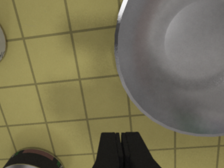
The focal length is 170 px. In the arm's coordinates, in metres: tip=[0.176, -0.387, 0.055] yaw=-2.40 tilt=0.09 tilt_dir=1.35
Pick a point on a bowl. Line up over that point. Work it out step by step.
Bowl: pixel (175, 43)
Spot straight below the gripper: (116, 76)
Offset right in the picture ≈ 0.061 m
Offset up in the picture ≈ 0.039 m
Picture right, in the arm's axes = (cos(yaw), sin(yaw)) = (cos(-2.40), sin(-2.40)) = (-0.737, -0.675)
Picture up, in the arm's axes = (-sin(yaw), cos(yaw)) = (0.675, -0.737)
Move = offset right × picture right + offset up × picture up = 0.061 × (-0.737, -0.675) + 0.039 × (0.675, -0.737) = (-0.019, -0.070) m
New position = tip + move = (0.176, -0.387) + (-0.019, -0.070) = (0.157, -0.457) m
Distance to move = √((-0.019)² + (-0.070)²) = 0.073 m
Lined up to begin with (within 0.02 m)? 0.073 ≥ 0.02, so no
